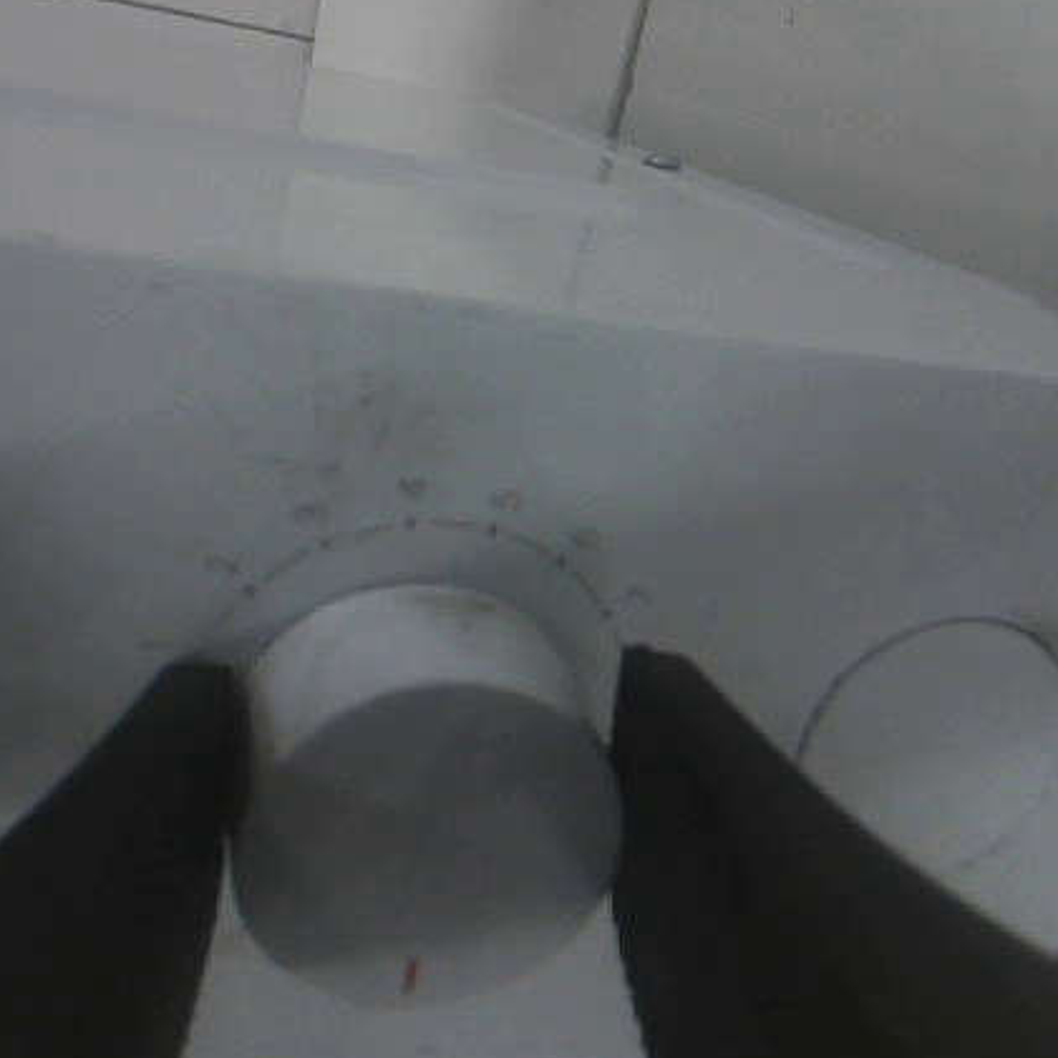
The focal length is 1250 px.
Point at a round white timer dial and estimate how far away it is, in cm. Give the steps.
Position in the image: (421, 784)
Endpoints: (426, 585), (426, 1001)
Span in pixels = 1001 - 585 = 416 px
True span ≈ 3.8 cm
Distance from the camera = focal length × true span / span in pixels = 1250 × 3.8 / 416 = 11.4 cm
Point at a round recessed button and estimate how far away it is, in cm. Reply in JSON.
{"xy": [945, 739], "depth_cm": 14.3}
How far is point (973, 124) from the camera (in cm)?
22.5
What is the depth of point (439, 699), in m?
0.11
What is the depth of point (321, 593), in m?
0.12
